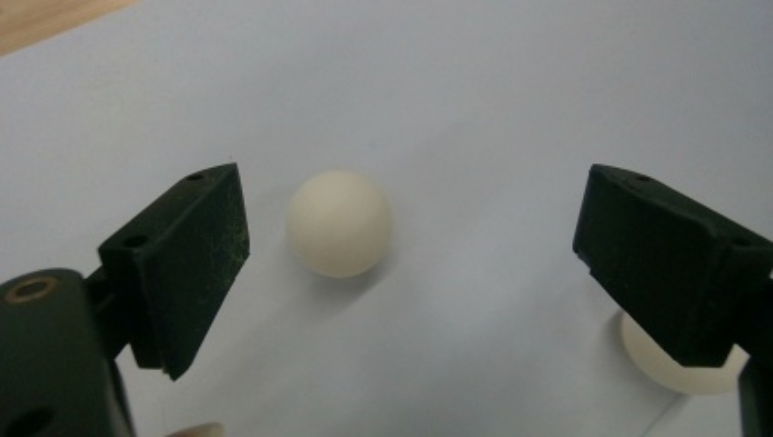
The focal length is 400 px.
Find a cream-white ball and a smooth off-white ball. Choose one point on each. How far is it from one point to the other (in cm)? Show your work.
Cream-white ball: pixel (688, 379), depth ~ 15.1 cm
Smooth off-white ball: pixel (340, 213), depth ~ 14.6 cm
Gap in the image plane ~ 14.8 cm
Depth gap = 15.1 - 14.6 = 0.5 cm
Total distance = sqrt(gap in the image plane**2 + depth gap**2) = sqrt(14.8**2 + 0.5**2) = 14.8 cm
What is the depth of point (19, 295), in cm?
6.1
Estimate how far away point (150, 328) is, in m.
0.067
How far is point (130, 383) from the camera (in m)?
0.141
